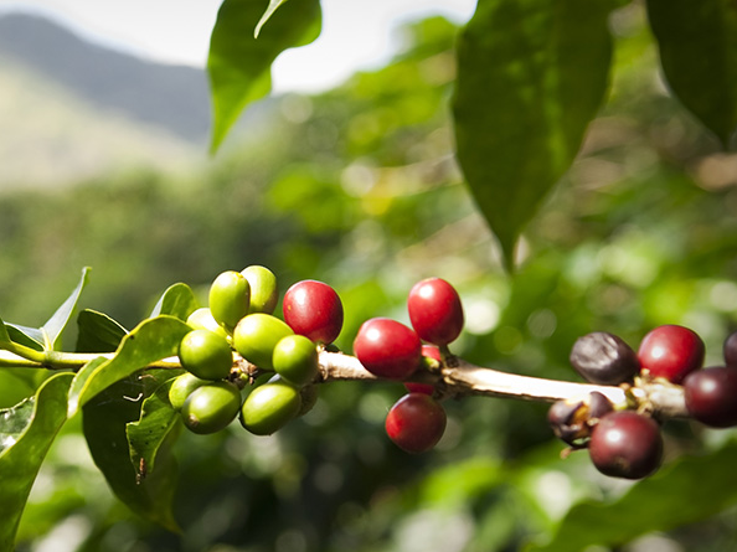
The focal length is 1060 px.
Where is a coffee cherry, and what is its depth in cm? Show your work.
Location: (625, 444)
Edge pixels: (588, 440), (661, 449)
Apparent size = √((661 − 588)² + (449 − 440)²) = 74 px
Actual size ≈ 1.3 cm
Depth = focal length × actual size ÷ apparent size = 1060 × 1.3 ÷ 74 = 18.6 cm
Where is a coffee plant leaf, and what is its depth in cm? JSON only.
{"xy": [539, 56], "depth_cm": 27.9}
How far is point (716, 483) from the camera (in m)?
0.334
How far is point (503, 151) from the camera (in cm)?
28.8
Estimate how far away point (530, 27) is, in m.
0.275
